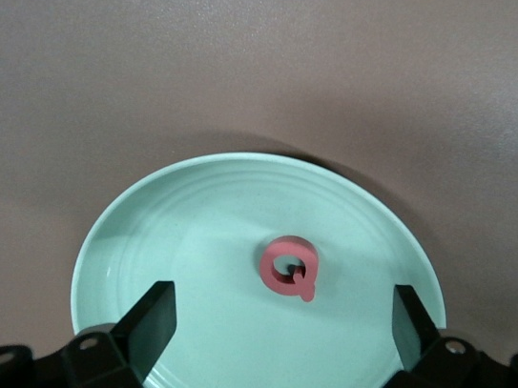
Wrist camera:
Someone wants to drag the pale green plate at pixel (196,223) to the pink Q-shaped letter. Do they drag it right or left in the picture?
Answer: right
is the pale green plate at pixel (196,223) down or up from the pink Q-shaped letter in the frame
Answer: up
